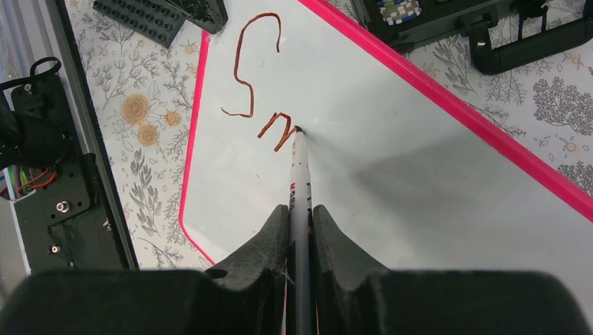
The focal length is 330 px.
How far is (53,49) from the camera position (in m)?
0.47

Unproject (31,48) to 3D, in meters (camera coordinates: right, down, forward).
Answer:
(-0.373, -0.168, 0.472)

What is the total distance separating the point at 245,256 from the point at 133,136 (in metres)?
0.40

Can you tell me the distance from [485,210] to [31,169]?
51.1 centimetres

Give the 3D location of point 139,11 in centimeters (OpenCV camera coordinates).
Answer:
(-20.8, -20.6, 44.1)

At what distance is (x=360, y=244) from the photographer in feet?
0.66

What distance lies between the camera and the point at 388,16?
33.8 centimetres

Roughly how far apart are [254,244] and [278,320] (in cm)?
2.4

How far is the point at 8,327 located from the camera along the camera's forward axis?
0.03 metres

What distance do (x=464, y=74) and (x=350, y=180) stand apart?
10.69 inches

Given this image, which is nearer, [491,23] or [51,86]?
[491,23]

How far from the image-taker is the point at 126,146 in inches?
16.86

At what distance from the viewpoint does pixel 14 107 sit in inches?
17.90

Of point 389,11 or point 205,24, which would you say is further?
point 389,11

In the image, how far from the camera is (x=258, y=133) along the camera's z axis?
211mm

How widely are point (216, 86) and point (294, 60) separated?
0.232 feet

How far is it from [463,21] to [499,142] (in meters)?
0.27

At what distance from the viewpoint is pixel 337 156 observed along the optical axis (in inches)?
6.96

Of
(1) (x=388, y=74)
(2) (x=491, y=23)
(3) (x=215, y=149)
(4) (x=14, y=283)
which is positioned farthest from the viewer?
(4) (x=14, y=283)

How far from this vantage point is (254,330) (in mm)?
55

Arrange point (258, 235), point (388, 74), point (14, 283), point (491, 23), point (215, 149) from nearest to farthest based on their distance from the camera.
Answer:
point (258, 235) → point (388, 74) → point (215, 149) → point (491, 23) → point (14, 283)

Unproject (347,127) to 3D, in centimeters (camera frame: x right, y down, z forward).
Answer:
(2.5, -2.0, 16.3)
